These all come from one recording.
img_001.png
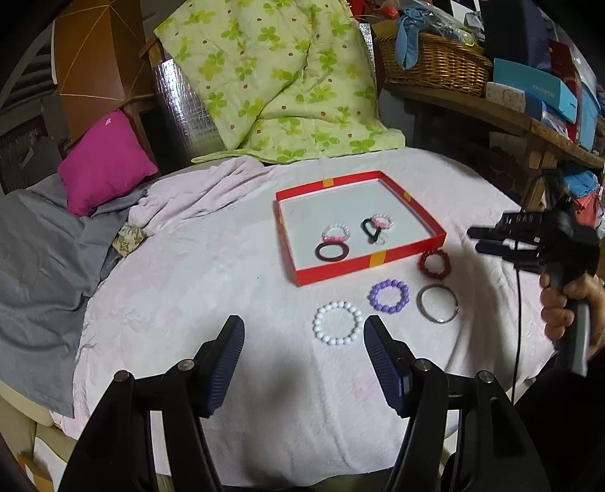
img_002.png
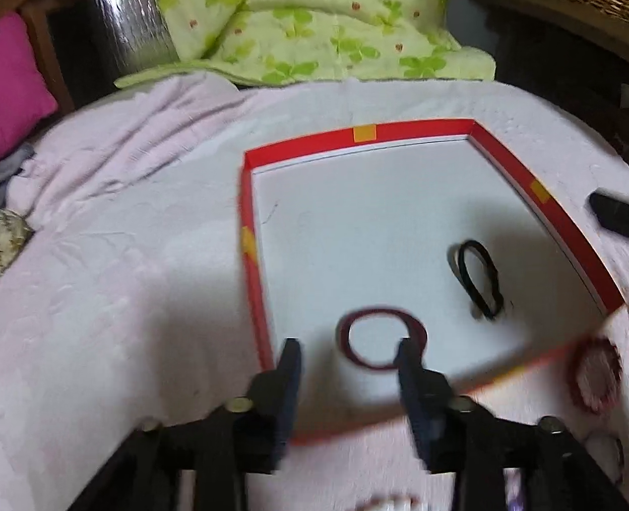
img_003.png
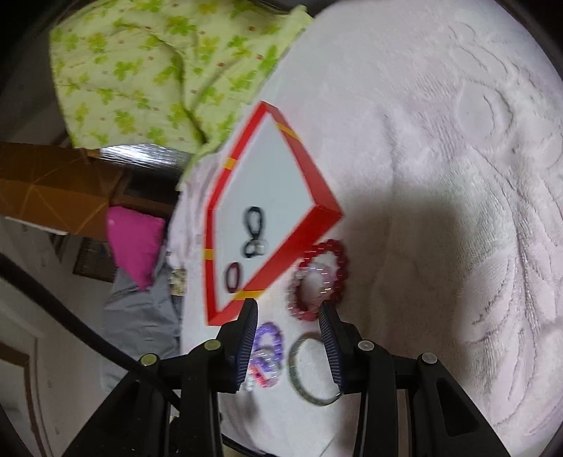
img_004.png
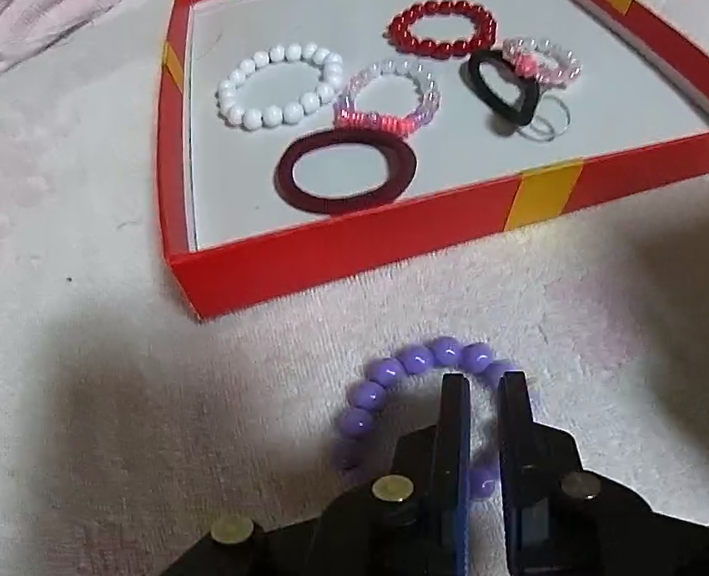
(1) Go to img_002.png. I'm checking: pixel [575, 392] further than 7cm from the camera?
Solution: Yep.
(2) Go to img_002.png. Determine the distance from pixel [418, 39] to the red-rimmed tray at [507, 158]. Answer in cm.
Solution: 49.8cm.
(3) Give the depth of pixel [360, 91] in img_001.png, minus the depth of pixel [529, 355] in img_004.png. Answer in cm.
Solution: 64.2cm.
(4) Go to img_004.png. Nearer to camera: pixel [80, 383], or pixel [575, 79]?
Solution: Pixel [80, 383].
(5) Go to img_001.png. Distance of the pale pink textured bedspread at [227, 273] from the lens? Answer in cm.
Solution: 39.4cm.
